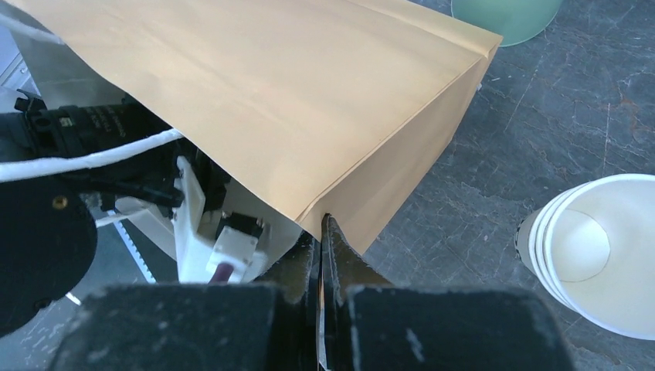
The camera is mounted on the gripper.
In this image, which is closer: the spot at pixel [383, 16] or the spot at pixel [16, 258]?
spot at pixel [16, 258]

How far away does the spot at pixel [239, 119] sit from the point where this was shot? Give it in mm. Number only.
154

I'd like to know how much farther the spot at pixel [348, 226] is than the spot at pixel [443, 295] from where the camera is. Give it in mm. Number only.
141

depth of the spot at pixel [313, 39]
Give it in mm. Number only.
195

How much distance lies between the spot at pixel [16, 258] and the spot at pixel [569, 137], point to point? Give it in mm. Number only.
408

